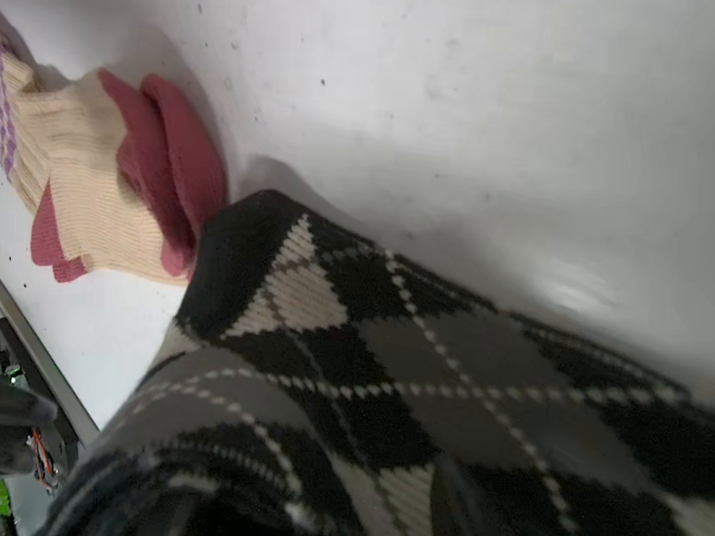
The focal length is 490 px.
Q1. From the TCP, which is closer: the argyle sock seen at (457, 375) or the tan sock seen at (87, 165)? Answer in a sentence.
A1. The argyle sock is nearest.

